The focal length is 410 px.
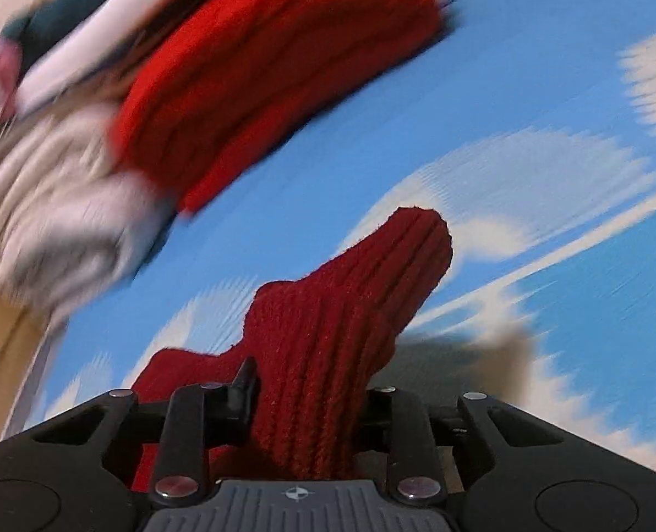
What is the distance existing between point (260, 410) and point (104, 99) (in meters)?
0.772

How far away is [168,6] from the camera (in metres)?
0.556

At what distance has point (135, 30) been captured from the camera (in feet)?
1.874

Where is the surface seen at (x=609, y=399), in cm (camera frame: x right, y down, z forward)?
(12.3, 5.6, 14.0)

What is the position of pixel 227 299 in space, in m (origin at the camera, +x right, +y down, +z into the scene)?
(-0.104, 0.034, 0.417)

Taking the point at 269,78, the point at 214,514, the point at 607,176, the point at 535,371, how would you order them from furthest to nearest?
the point at 269,78, the point at 607,176, the point at 535,371, the point at 214,514

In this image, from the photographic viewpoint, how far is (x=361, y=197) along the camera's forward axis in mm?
375

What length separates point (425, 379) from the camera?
0.212 m

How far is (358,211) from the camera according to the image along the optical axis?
0.363 m

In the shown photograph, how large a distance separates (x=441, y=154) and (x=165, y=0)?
0.539m

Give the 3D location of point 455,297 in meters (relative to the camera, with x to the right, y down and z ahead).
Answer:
(0.075, 0.018, 0.235)

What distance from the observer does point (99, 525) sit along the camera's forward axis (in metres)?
0.042

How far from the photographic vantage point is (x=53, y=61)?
0.622 meters

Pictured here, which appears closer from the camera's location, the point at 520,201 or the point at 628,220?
the point at 628,220

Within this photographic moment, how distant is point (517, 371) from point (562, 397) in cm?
2.8

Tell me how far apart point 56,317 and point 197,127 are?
649 mm

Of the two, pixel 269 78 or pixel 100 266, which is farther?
pixel 100 266

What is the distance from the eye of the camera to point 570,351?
0.168 m

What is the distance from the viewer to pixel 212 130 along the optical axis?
0.601 meters

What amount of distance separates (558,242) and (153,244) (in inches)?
27.21

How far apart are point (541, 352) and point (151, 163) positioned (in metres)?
0.630

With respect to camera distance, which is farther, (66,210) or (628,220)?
(66,210)

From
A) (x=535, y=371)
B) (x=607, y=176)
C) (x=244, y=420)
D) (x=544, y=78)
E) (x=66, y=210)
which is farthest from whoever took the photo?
(x=66, y=210)
